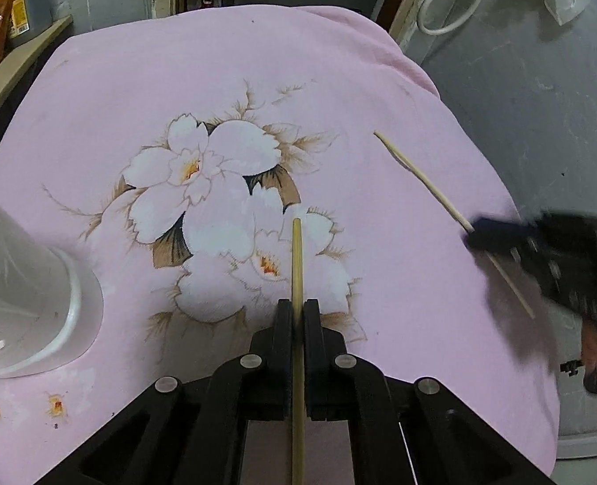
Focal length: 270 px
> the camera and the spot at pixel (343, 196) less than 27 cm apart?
yep
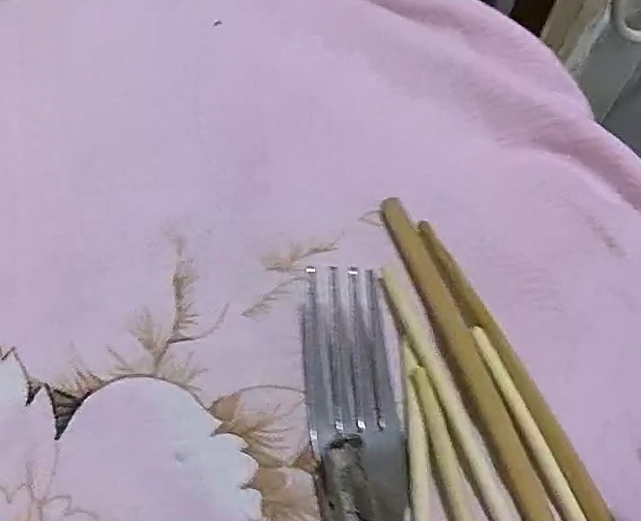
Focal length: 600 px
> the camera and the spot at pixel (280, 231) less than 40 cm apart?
yep
